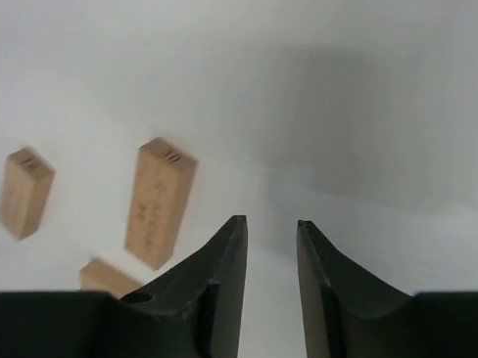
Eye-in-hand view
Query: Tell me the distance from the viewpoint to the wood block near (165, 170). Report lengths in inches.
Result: The wood block near (165, 170) sits about 7.1 in away.
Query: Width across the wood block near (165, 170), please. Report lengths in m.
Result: About 0.027 m, judging by the image.
